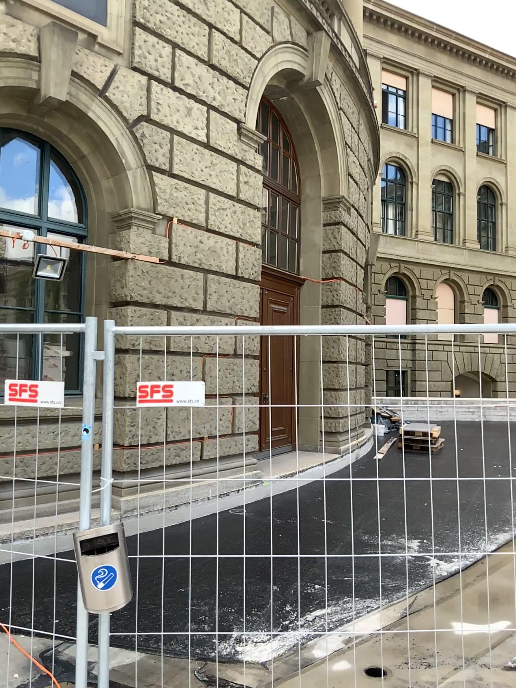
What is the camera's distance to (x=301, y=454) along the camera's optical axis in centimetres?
231

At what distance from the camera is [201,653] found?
3367 millimetres

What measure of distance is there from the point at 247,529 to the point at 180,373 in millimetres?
677

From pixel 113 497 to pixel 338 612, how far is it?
2449 mm

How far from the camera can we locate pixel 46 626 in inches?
140

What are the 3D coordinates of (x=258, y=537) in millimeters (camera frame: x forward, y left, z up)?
(2285, 4, -779)

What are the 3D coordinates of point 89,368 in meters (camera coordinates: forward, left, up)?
(2.21, 0.66, -0.10)

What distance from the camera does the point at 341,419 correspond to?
2.31 m

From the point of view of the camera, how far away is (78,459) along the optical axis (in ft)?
7.45

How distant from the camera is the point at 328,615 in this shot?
3967 millimetres

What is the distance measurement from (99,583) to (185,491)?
1.47 ft

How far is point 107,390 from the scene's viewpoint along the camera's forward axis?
7.29ft

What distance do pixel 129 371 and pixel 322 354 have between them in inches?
30.9

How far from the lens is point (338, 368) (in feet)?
7.60

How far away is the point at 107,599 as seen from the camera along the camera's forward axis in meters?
2.06

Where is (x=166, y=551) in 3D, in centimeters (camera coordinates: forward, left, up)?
(229, 37, -83)

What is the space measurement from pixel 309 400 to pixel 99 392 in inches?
32.7

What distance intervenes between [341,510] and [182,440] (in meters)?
0.69
